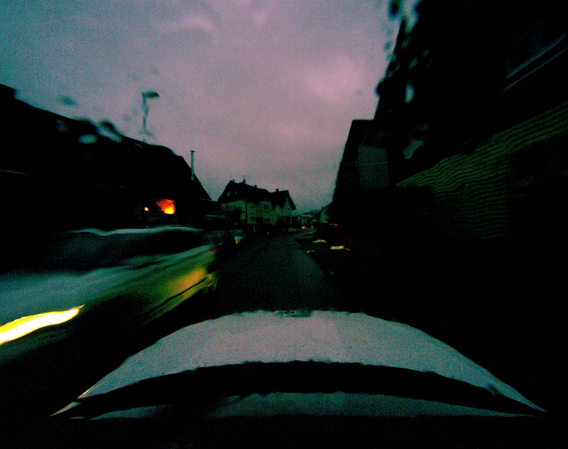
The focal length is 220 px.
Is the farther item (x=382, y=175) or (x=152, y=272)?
(x=382, y=175)

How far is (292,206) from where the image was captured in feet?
244

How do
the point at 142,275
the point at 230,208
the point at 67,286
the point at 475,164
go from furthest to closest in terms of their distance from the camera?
the point at 230,208
the point at 475,164
the point at 142,275
the point at 67,286

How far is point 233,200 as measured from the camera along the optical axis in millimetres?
49010

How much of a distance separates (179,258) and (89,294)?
50.3 inches

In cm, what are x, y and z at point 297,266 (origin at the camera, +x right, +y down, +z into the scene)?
(52, 164, 875)

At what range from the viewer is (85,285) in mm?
2584

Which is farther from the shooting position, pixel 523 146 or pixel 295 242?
pixel 295 242

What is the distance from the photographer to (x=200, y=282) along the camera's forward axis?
14.4 feet

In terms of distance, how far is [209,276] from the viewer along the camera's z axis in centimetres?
485

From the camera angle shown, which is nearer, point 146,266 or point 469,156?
point 146,266

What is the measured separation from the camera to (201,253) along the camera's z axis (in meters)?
4.68

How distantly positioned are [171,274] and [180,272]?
21cm

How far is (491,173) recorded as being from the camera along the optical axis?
19.4 feet

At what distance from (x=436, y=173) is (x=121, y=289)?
9649 millimetres

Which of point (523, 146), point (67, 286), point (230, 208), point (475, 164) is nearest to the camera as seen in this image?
point (67, 286)

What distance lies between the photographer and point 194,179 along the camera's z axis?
20539 millimetres

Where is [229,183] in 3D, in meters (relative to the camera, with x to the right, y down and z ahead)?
(-11.82, -8.94, 49.35)

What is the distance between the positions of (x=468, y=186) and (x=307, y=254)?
8.05 metres

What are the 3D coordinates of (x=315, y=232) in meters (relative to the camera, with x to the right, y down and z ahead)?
(4.22, 1.03, 29.61)

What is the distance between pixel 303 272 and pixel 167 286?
4847 millimetres

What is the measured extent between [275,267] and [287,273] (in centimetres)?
133

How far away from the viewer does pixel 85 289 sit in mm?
2516
